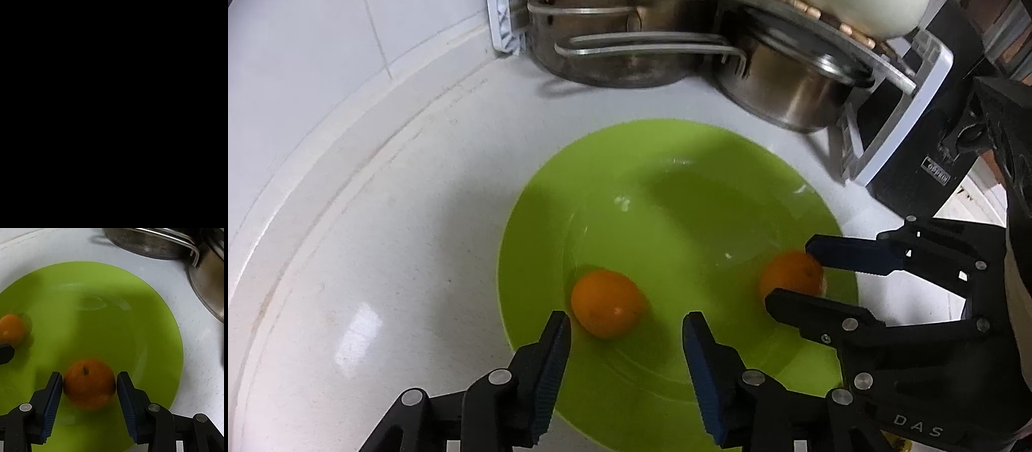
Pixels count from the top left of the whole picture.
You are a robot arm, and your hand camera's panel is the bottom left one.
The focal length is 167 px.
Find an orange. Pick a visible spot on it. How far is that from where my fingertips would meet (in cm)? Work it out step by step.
Where the fingertips would meet: pixel (90, 377), depth ≈ 12.9 cm
Orange: pixel (88, 383), depth ≈ 9.9 cm
Ahead = object depth - fingertip depth = 9.9 - 12.9 = -3.0 cm
Right of the fingertips ≈ -0.2 cm
Down from the fingertips ≈ -0.4 cm
Straight-line distance = √(ahead² + right² + down²) = √((-3.0)² + (-0.2)² + (-0.4)²) = 3.0 cm
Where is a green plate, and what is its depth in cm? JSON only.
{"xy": [87, 286], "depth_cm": 19.8}
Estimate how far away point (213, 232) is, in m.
0.134
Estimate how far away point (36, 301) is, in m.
0.193
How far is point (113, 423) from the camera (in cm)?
11.8
